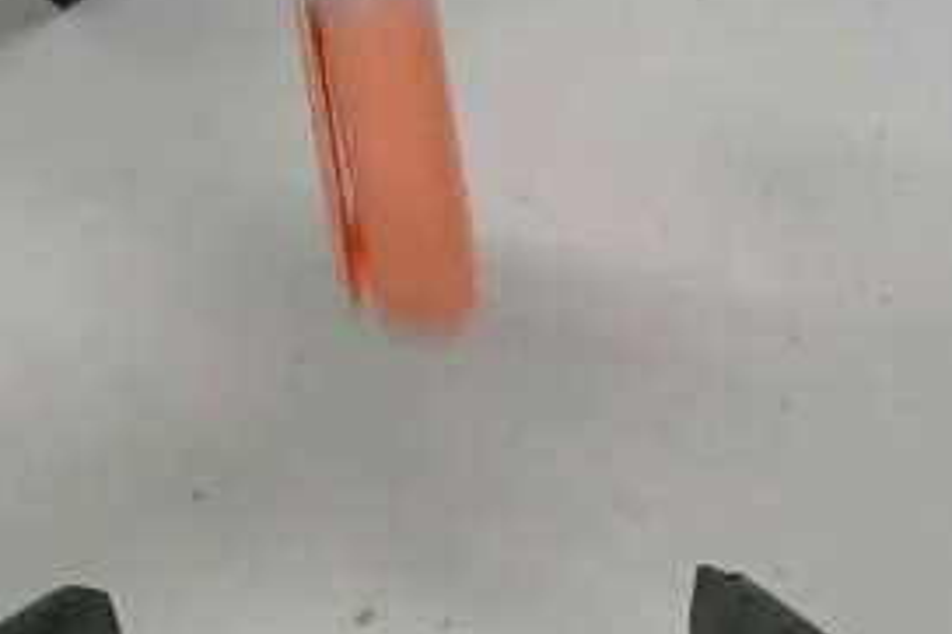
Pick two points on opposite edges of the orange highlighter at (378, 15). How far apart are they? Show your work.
Physical size ~ 1.8 cm
Endpoints: (302, 27), (437, 7)
Size in pixels = sqrt((437 - 302)**2 + (27 - 7)**2) = 136 px
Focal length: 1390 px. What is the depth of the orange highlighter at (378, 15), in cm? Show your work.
Depth = focal length * physical size / size in pixels = 1390 * 1.8 / 136 = 18.4 cm
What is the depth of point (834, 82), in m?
0.323
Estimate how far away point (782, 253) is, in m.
0.318
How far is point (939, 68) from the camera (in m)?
0.310
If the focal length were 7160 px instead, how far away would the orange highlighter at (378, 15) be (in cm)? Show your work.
Depth = focal length * physical size / size in pixels = 7160 * 1.8 / 136 = 94.8 cm
